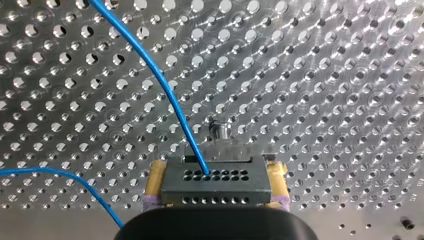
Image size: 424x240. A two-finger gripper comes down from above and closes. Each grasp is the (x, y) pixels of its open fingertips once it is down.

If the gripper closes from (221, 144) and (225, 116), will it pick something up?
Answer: Yes

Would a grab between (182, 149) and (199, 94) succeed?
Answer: No

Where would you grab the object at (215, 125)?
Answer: [[217, 147], [227, 111]]

